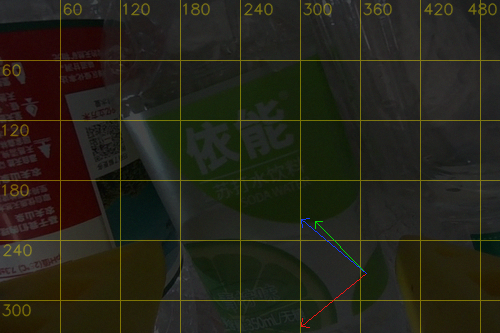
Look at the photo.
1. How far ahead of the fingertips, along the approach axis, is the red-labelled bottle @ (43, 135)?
roughly 7 millimeters
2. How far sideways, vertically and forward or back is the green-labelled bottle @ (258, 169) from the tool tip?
left: 6 millimeters, up: 26 millimeters, forward: 2 millimeters
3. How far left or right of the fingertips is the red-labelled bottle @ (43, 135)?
left: 61 millimeters
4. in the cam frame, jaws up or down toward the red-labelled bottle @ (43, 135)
up
